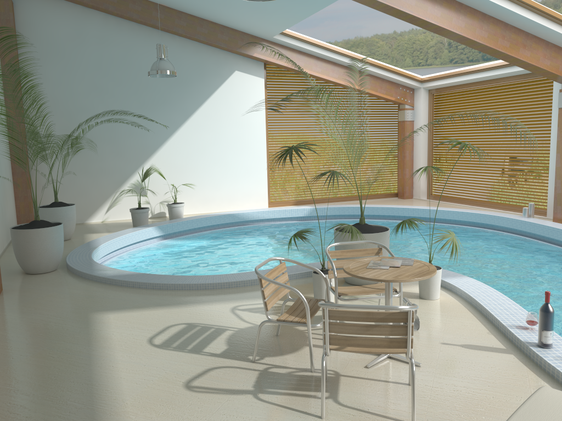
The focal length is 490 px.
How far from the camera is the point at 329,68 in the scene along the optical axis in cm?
1239

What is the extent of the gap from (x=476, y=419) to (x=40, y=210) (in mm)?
8062

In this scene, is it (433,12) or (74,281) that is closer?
(74,281)

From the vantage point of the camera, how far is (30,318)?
16.1 feet

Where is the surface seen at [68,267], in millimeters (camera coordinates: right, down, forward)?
(-2984, 805, 6829)

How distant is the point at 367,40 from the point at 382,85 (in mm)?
6285

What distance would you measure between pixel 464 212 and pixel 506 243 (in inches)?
73.5

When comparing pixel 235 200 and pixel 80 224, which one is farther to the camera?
pixel 235 200

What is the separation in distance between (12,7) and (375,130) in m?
12.9

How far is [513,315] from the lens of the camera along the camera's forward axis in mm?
4413

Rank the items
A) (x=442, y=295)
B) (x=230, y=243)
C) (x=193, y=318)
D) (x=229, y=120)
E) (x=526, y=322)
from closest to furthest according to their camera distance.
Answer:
1. (x=526, y=322)
2. (x=193, y=318)
3. (x=442, y=295)
4. (x=230, y=243)
5. (x=229, y=120)

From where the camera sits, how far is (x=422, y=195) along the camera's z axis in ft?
44.6

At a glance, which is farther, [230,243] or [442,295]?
[230,243]

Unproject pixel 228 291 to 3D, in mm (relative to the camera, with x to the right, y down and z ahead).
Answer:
(-612, 936, 5628)

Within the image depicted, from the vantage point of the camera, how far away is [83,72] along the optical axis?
414 inches

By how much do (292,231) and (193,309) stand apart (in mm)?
5876

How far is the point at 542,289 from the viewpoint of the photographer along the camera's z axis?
20.4ft

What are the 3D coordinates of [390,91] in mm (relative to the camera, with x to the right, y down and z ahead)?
(2962, -3215, 13168)

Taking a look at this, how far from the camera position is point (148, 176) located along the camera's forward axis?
1054 cm

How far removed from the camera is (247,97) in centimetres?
1200

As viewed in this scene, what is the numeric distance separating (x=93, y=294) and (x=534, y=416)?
15.8 feet

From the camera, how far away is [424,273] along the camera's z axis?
11.6 feet

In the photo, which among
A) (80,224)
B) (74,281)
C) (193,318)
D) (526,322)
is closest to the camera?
(526,322)
